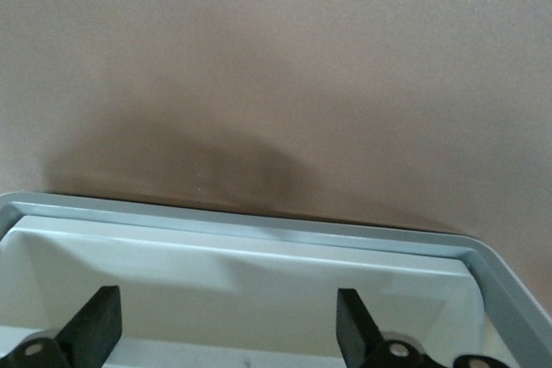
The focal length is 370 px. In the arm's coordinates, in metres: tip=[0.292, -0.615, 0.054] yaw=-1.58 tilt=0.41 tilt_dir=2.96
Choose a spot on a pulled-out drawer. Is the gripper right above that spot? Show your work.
Pulled-out drawer: pixel (250, 228)
Spot straight below the gripper: (236, 262)
Error right in the picture: about 0.006 m
Error up in the picture: about 0.011 m
Picture right, in the arm's axes = (cos(yaw), sin(yaw)) = (cos(-1.58), sin(-1.58)) = (-0.009, -1.000)
Picture up, in the arm's axes = (-sin(yaw), cos(yaw)) = (1.000, -0.009)
Move = error right * picture right + error up * picture up = 0.006 * (-0.009, -1.000) + 0.011 * (1.000, -0.009) = (0.011, -0.006) m
New position = tip + move = (0.292, -0.615) + (0.011, -0.006) = (0.303, -0.621) m
Distance to move = sqrt(0.011^2 + (-0.006)^2) = 0.013 m
Lined up (within 0.02 m)? 0.013 < 0.02, so yes
